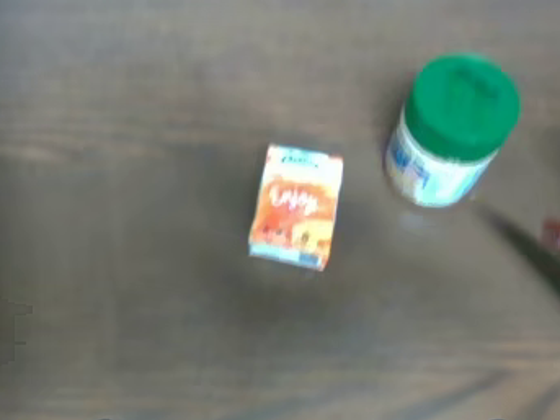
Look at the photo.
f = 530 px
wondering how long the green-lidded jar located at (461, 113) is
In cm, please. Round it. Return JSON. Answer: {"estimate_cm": 10}
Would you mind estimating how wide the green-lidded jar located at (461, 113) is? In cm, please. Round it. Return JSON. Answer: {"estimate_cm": 6}
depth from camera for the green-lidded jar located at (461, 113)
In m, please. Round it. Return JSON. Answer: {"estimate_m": 0.31}
